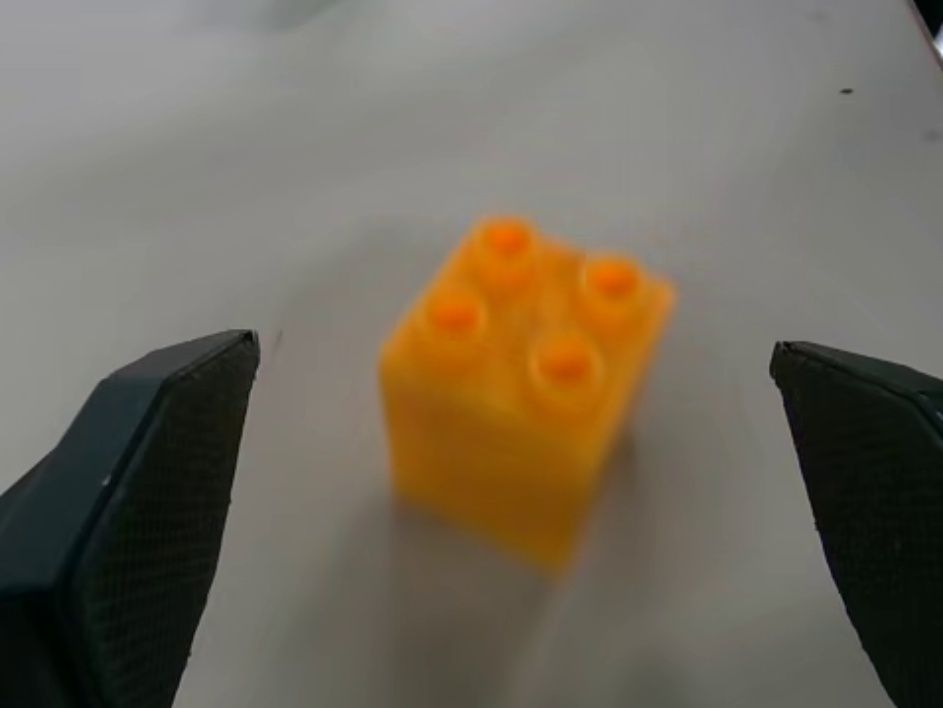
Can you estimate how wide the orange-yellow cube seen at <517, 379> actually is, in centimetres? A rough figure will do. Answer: 4 centimetres
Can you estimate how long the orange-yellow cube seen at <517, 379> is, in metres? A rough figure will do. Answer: 0.05 metres
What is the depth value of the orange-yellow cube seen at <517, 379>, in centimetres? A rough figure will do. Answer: 11 centimetres
